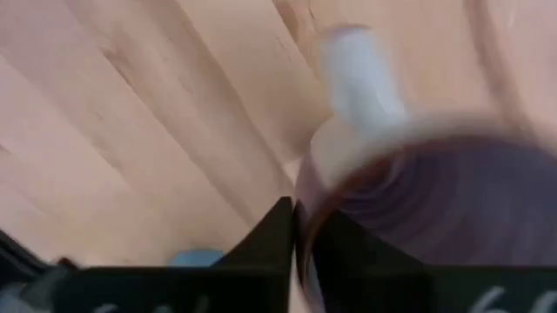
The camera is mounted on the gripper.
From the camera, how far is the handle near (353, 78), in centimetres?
16.0 cm
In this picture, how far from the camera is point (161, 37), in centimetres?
15.0 cm
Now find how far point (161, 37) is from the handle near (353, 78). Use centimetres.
10.8 cm
